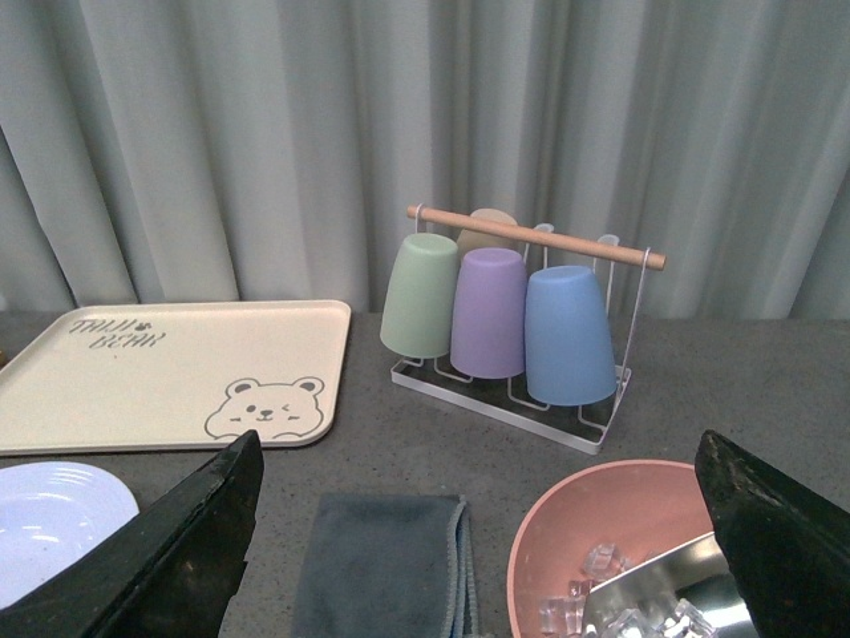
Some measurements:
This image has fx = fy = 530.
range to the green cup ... 0.488 m
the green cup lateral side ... Left
